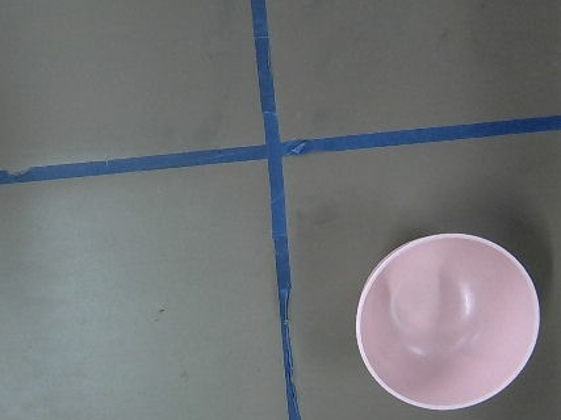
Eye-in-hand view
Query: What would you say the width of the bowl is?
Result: about 0.119 m
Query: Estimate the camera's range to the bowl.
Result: about 0.450 m
